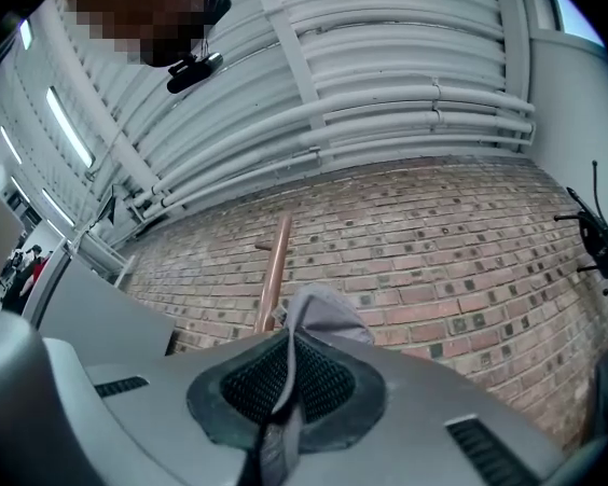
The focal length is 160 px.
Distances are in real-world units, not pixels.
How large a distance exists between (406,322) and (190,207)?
211.6 cm

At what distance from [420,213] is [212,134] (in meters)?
1.707

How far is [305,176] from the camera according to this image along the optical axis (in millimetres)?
1200

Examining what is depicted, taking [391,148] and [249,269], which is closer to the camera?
[249,269]

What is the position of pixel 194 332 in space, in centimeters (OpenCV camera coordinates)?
(-47.3, 39.4, 56.5)

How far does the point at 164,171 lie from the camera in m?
1.469

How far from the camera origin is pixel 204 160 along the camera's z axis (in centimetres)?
100.5

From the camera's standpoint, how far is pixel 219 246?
0.921 metres

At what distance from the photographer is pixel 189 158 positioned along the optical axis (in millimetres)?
1376

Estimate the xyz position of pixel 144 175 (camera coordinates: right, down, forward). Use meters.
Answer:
(-1.894, -0.844, 1.361)

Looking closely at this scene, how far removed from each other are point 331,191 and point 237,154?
0.973 m

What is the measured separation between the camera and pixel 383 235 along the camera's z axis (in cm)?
63.5

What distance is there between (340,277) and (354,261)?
0.277 ft

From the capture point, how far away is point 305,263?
0.655 m

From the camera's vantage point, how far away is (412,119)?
761 millimetres

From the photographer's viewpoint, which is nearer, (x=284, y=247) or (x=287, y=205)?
(x=284, y=247)

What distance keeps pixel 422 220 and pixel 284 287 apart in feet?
2.109

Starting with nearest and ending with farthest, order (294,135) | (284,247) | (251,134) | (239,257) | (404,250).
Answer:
(284,247) < (404,250) < (239,257) < (251,134) < (294,135)

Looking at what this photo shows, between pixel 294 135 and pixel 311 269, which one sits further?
pixel 294 135

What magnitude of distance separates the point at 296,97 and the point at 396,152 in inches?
33.35

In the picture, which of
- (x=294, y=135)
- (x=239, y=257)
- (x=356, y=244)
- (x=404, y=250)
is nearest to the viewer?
(x=404, y=250)

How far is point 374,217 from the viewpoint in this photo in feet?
2.345

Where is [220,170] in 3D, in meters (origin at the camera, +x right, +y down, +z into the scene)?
(-0.611, -0.543, 1.060)
